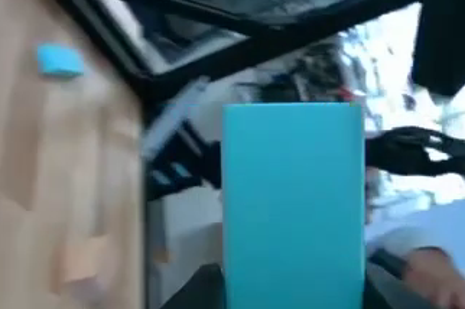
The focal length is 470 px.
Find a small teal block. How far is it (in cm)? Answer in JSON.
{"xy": [292, 142], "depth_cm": 9.3}
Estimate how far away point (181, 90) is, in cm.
71.7
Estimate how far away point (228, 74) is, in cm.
70.1
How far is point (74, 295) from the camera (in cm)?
43.0
